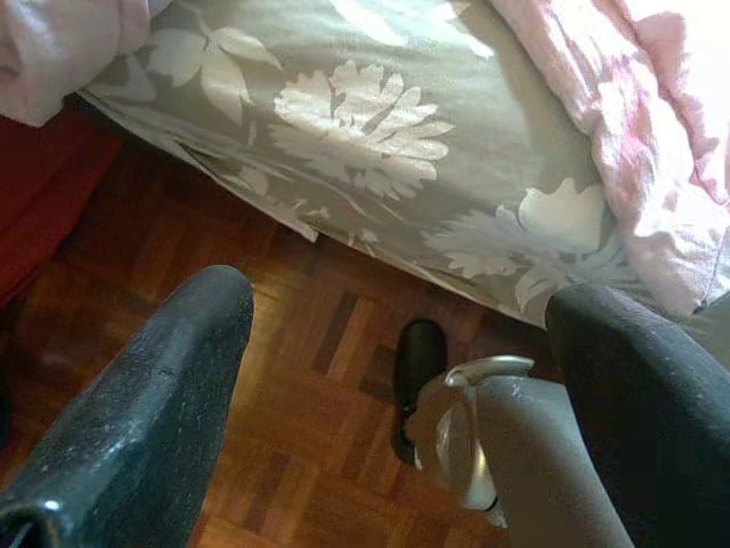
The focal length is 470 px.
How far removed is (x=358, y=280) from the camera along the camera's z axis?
0.669 m

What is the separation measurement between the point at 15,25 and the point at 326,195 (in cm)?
20.3

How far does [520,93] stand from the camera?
0.240m

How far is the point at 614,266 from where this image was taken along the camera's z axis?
0.279 m

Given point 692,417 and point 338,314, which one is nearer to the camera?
point 692,417

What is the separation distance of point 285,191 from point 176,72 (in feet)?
0.420

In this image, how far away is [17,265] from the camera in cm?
61.4

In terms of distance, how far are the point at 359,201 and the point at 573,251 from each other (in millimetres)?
149

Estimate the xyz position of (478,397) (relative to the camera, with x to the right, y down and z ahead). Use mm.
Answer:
(75, 81, 306)

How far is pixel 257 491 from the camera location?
0.665 m

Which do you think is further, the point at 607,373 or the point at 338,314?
the point at 338,314

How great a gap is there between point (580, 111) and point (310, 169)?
0.549 feet

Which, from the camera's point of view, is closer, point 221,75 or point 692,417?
point 692,417

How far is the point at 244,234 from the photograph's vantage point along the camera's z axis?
67.4 centimetres

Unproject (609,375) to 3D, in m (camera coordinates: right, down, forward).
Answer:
(0.041, 0.017, 0.077)

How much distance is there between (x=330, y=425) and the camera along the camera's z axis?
2.177 feet

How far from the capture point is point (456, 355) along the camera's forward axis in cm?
66.5
